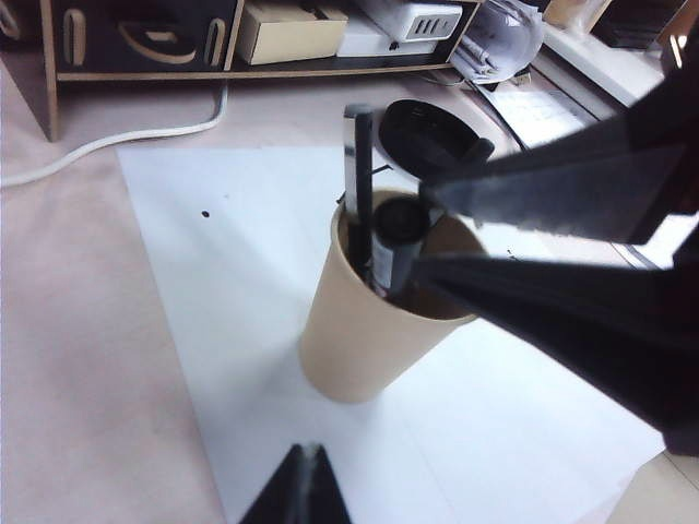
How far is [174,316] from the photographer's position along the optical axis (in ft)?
0.823

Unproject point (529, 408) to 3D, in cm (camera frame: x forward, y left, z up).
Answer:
(29.8, -10.2, -8.7)

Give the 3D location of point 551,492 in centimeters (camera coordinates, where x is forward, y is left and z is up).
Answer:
(26.6, -10.2, -12.2)

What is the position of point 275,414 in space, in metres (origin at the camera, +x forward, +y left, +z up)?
(0.237, 0.040, -0.072)

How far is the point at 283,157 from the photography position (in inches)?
14.42

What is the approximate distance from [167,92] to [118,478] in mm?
273

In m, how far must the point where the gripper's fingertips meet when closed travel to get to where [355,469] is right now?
0.152

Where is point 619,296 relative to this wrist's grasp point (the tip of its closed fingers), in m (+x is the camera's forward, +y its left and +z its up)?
(0.015, -0.067, 0.031)

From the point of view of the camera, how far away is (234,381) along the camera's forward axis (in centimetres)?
24.0

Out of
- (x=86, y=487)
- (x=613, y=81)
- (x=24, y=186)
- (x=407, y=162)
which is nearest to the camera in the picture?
(x=86, y=487)

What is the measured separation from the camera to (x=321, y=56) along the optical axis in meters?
0.393

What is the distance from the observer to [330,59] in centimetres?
40.2

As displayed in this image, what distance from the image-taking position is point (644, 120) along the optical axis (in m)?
0.135

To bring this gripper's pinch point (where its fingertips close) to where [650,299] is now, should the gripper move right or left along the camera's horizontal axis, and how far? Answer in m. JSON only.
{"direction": "right", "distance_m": 0.073}

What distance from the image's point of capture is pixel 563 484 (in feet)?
0.893

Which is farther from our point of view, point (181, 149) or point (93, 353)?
point (181, 149)

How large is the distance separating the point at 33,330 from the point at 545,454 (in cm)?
26.8

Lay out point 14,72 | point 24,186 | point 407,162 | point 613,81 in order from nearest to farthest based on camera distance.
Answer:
point 24,186, point 14,72, point 407,162, point 613,81

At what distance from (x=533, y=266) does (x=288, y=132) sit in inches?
12.00

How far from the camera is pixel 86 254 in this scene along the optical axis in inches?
10.05

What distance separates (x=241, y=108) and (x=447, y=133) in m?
0.192

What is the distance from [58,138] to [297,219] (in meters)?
0.150

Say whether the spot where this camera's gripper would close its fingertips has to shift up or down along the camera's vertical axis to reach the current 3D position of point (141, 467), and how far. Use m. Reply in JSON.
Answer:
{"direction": "down", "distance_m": 0.045}

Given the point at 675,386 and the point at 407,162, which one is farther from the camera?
the point at 407,162

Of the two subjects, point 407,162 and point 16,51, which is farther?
point 407,162

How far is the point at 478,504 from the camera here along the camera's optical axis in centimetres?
24.6

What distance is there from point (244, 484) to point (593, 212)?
0.174m
